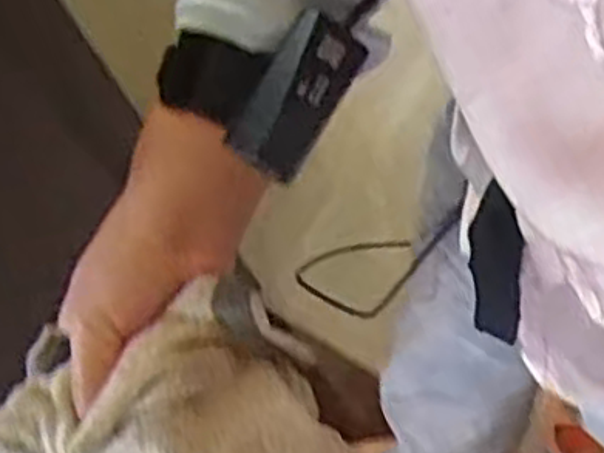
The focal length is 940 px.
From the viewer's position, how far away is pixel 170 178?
0.43 metres

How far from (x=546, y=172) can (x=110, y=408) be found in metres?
0.23

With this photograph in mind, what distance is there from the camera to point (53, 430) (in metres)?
0.43

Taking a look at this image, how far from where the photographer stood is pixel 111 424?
410mm

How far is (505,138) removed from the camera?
25.7 cm

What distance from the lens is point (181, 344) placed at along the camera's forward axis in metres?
0.41

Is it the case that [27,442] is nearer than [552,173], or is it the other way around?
[552,173]

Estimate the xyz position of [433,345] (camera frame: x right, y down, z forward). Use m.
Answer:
(0.110, 0.099, 0.767)

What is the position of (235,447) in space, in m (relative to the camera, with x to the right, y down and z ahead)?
(-0.028, 0.095, 0.405)

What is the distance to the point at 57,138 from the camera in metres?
0.77

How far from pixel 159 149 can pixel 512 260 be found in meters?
0.18

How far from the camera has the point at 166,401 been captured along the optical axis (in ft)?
1.32

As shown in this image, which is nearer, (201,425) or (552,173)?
(552,173)

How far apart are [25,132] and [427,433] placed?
470 mm

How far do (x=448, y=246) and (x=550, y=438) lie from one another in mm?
631

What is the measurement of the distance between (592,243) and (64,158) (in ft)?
1.97

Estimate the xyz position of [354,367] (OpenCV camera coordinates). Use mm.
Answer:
(72, 189, 1252)

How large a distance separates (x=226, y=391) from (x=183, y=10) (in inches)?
6.61

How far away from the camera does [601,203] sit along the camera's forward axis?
249 mm

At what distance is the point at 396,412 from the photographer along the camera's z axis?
93.2 cm
